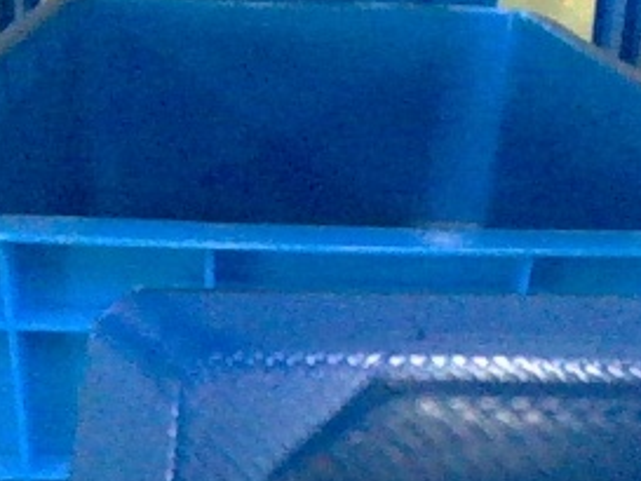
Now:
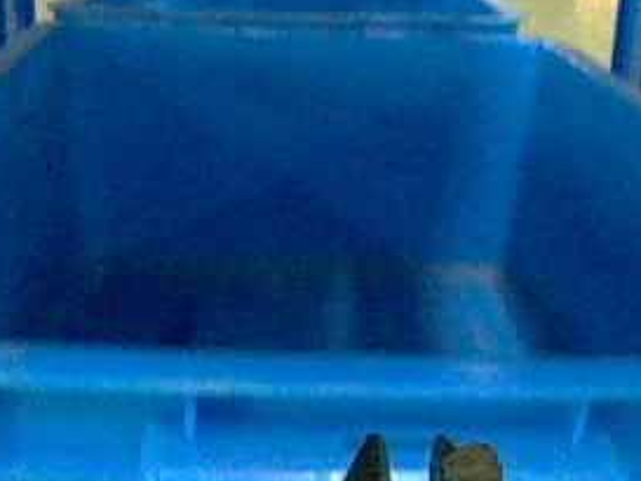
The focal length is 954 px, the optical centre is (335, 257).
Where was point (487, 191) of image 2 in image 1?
[469, 151]
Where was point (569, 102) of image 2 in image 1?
[542, 64]
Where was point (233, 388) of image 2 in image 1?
[247, 246]
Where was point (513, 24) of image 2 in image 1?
out of view
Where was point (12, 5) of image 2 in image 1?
out of view
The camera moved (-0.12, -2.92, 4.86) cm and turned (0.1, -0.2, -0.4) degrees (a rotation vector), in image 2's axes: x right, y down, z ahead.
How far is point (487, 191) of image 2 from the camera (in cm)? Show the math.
In image 1: (469, 151)
Lens distortion: small
With the camera's turn undone = (469, 151) rotated by (-0.1, 0.2, 0.4) degrees = (473, 154)
Shift in y = 154 − 191 = -37 px
Pixels from centre = 154 − 257 = -103 px
Depth = (focal length × move down − pixels from centre × move ahead) / shift = (954 × (-2.92) − (-103) × 4.86) / (-37) = (-2785.68 − (-500.58)) / (-37) = -2285.1 / (-37) = 61.8 cm
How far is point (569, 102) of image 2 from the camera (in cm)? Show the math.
In image 1: (542, 64)
Lens distortion: small
With the camera's turn undone = (542, 64) rotated by (-0.1, 0.2, 0.4) degrees = (547, 67)
Shift in y = 67 − 102 = -35 px
Pixels from centre = 67 − 257 = -190 px
Depth = (focal length × move down − pixels from centre × move ahead) / shift = (954 × (-2.92) − (-190) × 4.86) / (-35) = (-2785.68 − (-923.4)) / (-35) = -1862.28 / (-35) = 53.2 cm
